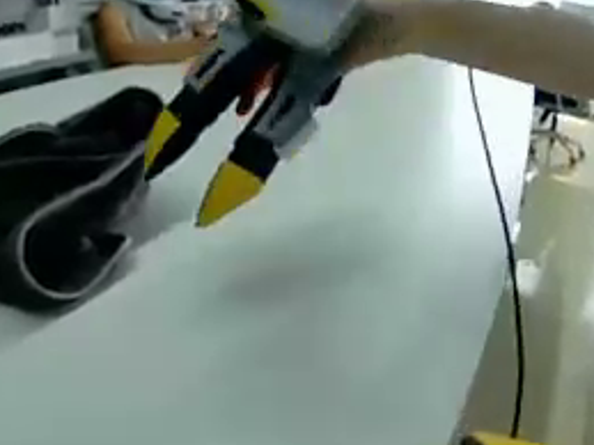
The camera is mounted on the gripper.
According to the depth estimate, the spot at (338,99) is 0.950 metres from the camera.
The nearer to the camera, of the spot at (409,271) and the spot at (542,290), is the spot at (409,271).
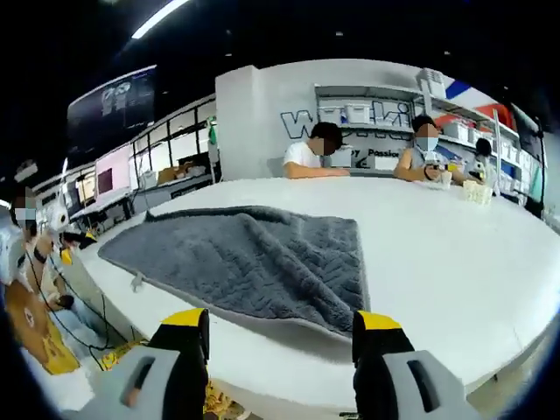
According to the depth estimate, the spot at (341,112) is 2.058 metres from the camera.
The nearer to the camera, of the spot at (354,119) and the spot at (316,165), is the spot at (316,165).
